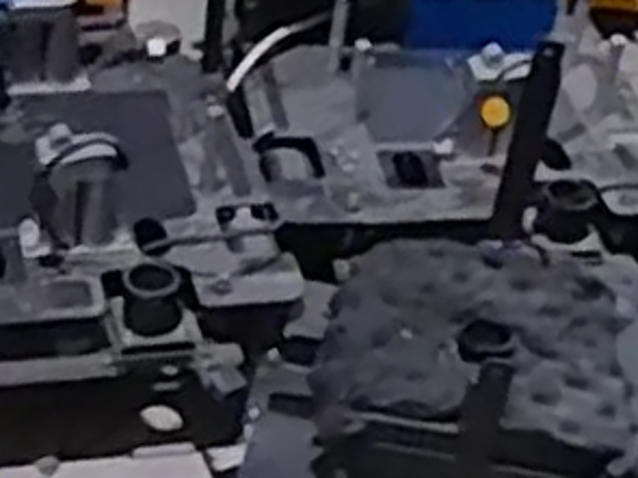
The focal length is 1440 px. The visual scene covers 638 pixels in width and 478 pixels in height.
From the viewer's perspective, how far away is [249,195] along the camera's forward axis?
1432 mm

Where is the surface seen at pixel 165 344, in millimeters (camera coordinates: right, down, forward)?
(-135, 93, 1262)

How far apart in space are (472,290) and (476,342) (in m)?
0.057

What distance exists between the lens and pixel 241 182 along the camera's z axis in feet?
4.698

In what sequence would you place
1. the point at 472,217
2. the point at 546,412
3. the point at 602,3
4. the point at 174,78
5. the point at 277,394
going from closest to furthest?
1. the point at 546,412
2. the point at 277,394
3. the point at 472,217
4. the point at 174,78
5. the point at 602,3

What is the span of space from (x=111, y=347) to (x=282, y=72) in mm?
466

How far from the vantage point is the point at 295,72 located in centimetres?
161.8

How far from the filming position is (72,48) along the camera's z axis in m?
1.659

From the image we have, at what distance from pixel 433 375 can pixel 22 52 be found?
762mm

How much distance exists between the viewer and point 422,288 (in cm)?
109.8

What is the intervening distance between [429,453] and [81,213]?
463 mm

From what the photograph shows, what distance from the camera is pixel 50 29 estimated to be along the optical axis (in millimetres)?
1592

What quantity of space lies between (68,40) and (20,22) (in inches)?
5.64

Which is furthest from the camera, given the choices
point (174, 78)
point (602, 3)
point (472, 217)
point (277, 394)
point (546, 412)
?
point (602, 3)

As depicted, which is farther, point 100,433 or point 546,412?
point 100,433

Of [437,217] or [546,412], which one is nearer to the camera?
[546,412]

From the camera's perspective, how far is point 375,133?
1535 mm

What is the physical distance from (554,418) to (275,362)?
0.354 meters

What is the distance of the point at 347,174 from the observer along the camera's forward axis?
147.5cm

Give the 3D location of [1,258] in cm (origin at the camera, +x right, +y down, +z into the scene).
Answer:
(-28.4, 1.6, 126.6)

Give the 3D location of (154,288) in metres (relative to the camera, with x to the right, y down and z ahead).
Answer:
(-0.145, 0.043, 1.264)

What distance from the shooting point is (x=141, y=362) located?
4.151ft
